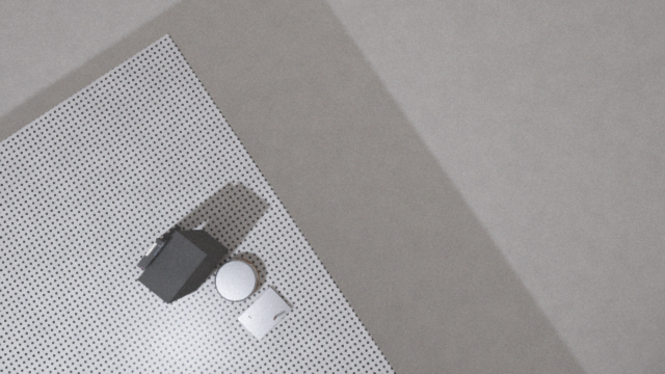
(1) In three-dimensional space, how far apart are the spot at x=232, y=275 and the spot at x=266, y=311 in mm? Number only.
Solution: 101
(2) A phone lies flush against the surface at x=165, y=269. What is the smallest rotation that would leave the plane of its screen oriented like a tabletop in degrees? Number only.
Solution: 0
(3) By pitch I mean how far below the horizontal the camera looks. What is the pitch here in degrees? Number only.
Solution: 86
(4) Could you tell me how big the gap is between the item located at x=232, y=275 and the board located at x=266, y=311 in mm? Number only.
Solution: 13
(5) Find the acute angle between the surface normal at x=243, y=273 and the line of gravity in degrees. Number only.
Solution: 0
